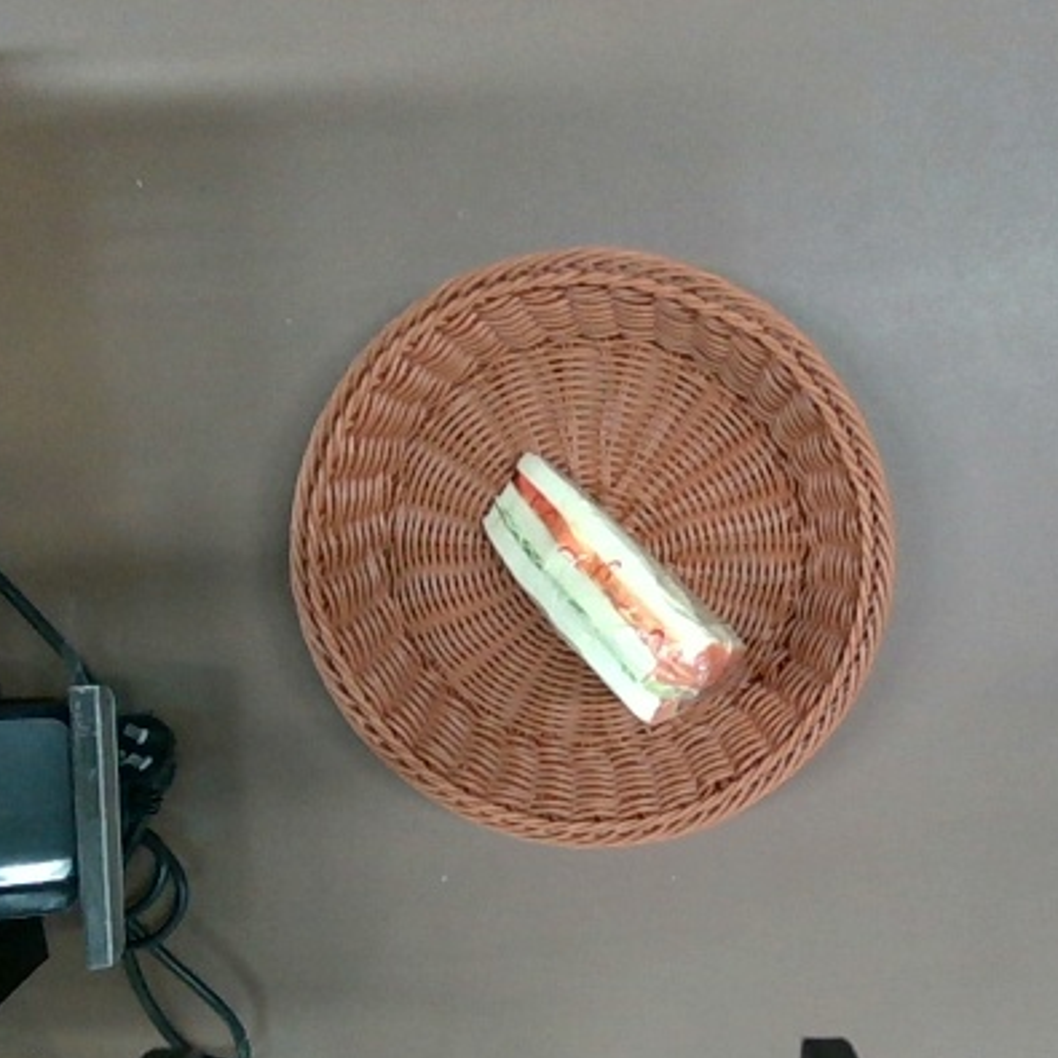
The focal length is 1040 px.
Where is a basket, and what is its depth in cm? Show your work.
Position in the image: (403, 400)
Opposite edges: (306, 637), (880, 460)
Apparent size = √((880 − 306)² + (637 − 460)²) = 601 px
Actual size ≈ 29.1 cm
Distance from the camera = focal length × actual size / apparent size = 1040 × 29.1 / 601 = 50.4 cm
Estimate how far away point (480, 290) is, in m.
0.47
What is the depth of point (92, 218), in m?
0.52
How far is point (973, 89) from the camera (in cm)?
50.4
